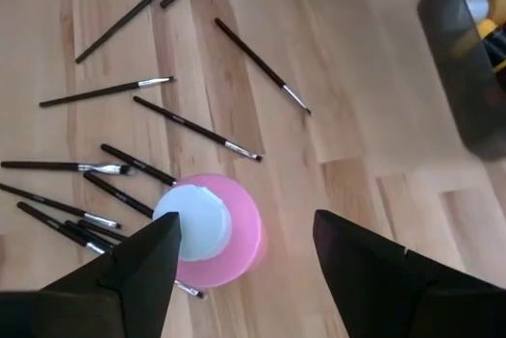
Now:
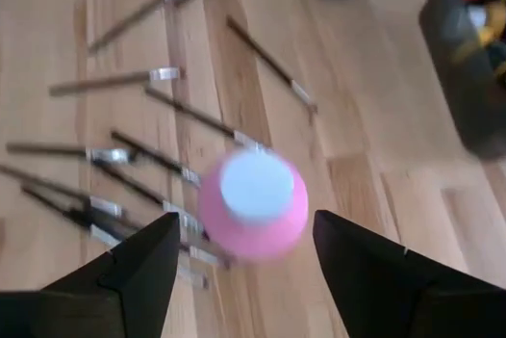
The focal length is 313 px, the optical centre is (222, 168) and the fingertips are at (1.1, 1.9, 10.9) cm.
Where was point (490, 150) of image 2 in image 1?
[492, 151]
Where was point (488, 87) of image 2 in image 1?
[488, 84]
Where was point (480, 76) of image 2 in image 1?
[480, 73]
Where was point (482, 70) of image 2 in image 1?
[482, 67]
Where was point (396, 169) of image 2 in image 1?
[393, 173]
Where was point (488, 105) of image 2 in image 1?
[486, 105]
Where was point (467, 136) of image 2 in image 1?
[467, 136]
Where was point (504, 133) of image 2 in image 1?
out of view
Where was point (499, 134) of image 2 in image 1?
[502, 134]
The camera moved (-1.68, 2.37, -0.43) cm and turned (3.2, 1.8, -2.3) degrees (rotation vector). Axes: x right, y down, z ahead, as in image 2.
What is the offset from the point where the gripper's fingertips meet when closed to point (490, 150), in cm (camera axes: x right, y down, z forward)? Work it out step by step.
In image 1: (492, 151)
Lens distortion: small
With the camera's turn undone = (492, 151) rotated by (-3.2, -1.8, 2.3) degrees = (475, 179)
Shift in y = 179 − 150 = 29 px
Pixels from centre = 179 − 168 = 11 px
Depth = (focal length × move down − pixels from centre × move ahead) / shift = (313 × 2.37 − 11 × (-0.43)) / 29 = (741.81 − (-4.73)) / 29 = 746.54 / 29 = 25.7 cm
Right of the camera ≈ 22.2 cm
Down from the camera ≈ -1.5 cm
From the fingertips = (right, down, depth) − fingertips = (22.2, -1.5, 25.7) − (1.1, 1.9, 10.9) = (21.1, -3.4, 14.8) cm
If I closed now, would that point be between the fingertips? no
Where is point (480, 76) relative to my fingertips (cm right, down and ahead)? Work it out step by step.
In image 1: (480, 73)
Lens distortion: small
With the camera's turn undone = (480, 73) rotated by (-3.2, -1.8, 2.3) degrees = (464, 104)
Shift in y = 104 − 76 = 28 px
Pixels from centre = 104 − 168 = -64 px
Depth = (focal length × move down − pixels from centre × move ahead) / shift = (313 × 2.37 − (-64) × (-0.43)) / 28 = (741.81 − 27.52) / 28 = 714.29 / 28 = 25.5 cm
Right of the camera ≈ 21.3 cm
Down from the camera ≈ -7.6 cm
From the fingertips = (right, down, depth) − fingertips = (21.3, -7.6, 25.5) − (1.1, 1.9, 10.9) = (20.2, -9.5, 14.6) cm
If I closed now, would that point be between the fingertips? no
